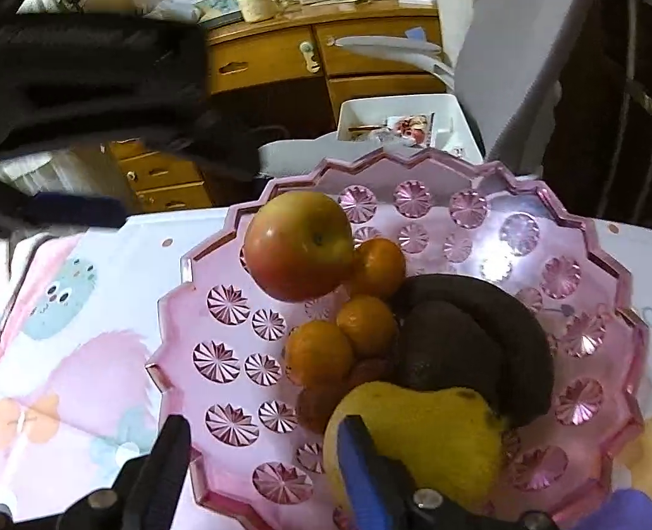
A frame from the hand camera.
(1) In terms of distance from the camera, by what margin does the small brown fruit at pixel 319,404 exceed the yellow pear at pixel 427,439?
A. 51 millimeters B. 122 millimeters C. 78 millimeters D. 33 millimeters
Solution: C
(2) How far is the red-yellow apple at pixel 300,246 to the yellow pear at pixel 427,439?
A. 510 millimeters B. 124 millimeters C. 251 millimeters
Solution: B
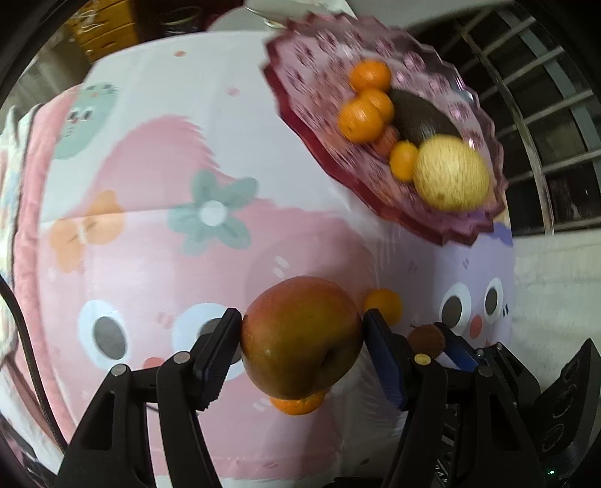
(3) How far is the tablecloth at pixel 150,225 to the apple at pixel 301,338?
A. 322 millimeters B. 149 millimeters C. 693 millimeters
Solution: B
